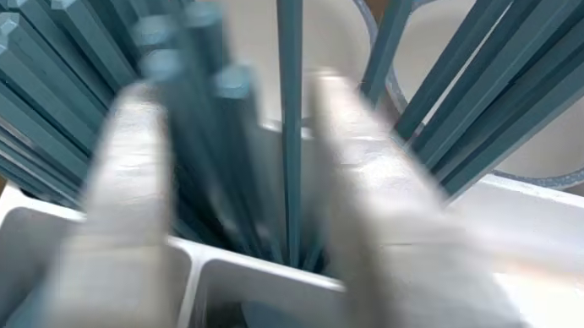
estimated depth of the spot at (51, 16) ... 11.4 centimetres
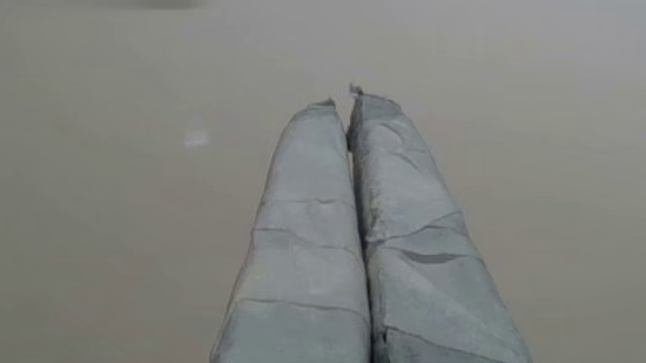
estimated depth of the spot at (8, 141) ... 31.7 centimetres
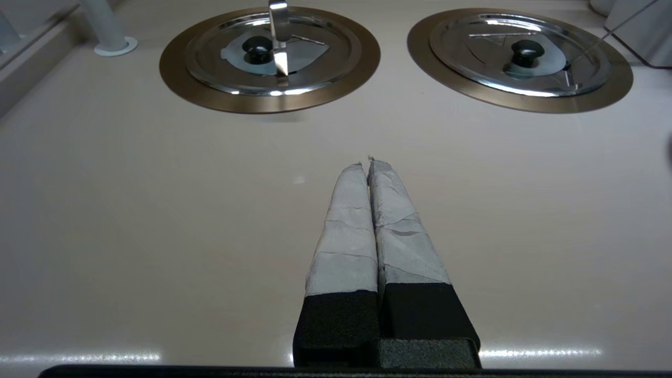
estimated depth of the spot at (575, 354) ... 22.8 centimetres
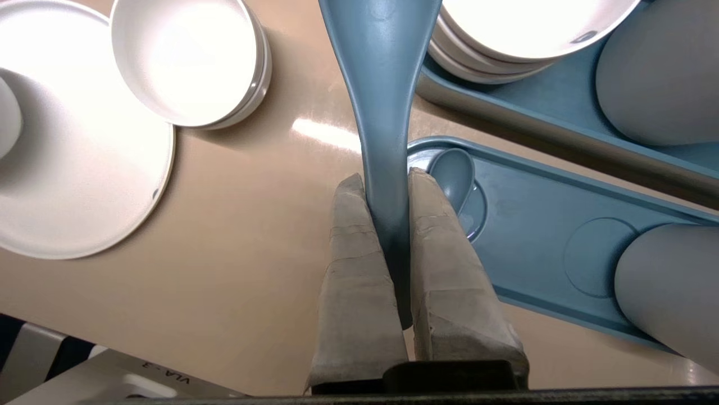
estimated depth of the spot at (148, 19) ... 27.6 centimetres
